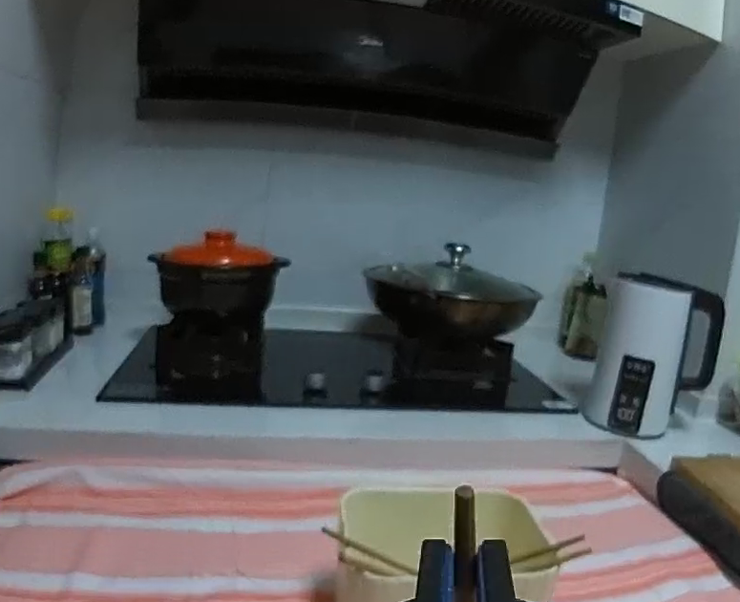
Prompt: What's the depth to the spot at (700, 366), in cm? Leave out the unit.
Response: 82.9

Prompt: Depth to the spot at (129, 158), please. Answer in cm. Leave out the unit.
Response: 119.3

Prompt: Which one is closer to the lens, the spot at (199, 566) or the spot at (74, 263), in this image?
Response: spot at (199, 566)

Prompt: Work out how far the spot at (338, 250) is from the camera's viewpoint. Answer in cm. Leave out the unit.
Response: 130.7

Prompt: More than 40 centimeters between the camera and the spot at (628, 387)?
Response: yes

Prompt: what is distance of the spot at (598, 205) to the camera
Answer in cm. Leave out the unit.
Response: 136.5

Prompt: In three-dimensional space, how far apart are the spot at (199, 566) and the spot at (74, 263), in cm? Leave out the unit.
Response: 78.7

